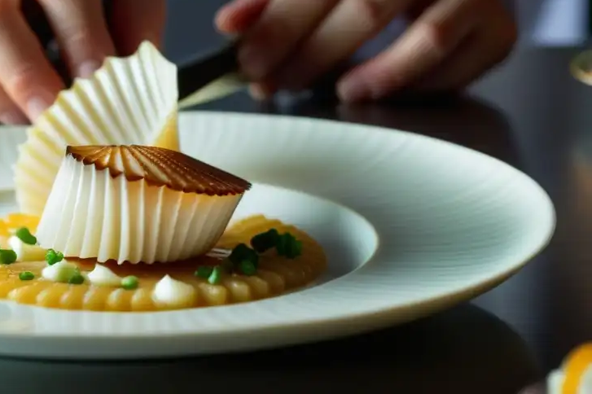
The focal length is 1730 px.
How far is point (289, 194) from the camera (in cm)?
60.2
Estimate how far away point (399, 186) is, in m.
0.591
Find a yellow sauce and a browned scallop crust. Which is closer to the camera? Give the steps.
Yellow sauce: at (140, 297), depth ~ 46.9 cm
Browned scallop crust: at (160, 168), depth ~ 52.1 cm
Comparison: 46.9 < 52.1
Closer to the camera: yellow sauce
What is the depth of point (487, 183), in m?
0.566
